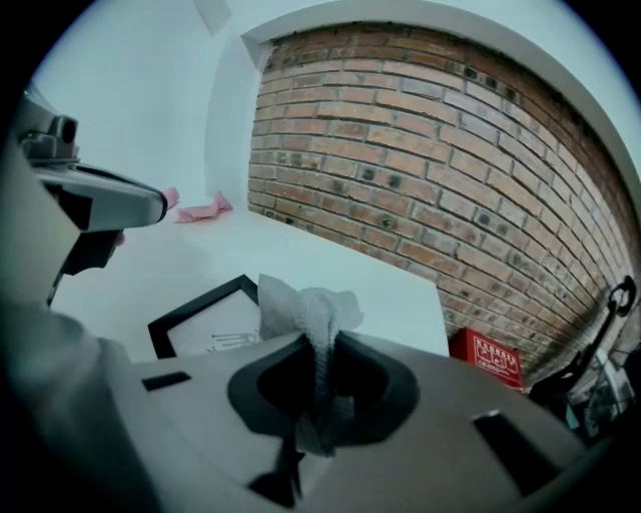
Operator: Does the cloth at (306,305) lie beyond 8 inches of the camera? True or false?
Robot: false
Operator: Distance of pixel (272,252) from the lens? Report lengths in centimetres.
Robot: 23.2
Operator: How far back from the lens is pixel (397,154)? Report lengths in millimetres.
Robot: 353
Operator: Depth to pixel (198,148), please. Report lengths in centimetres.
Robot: 37.3
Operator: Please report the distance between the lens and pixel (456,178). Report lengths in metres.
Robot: 0.308
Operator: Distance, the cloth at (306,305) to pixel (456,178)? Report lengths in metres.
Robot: 0.492
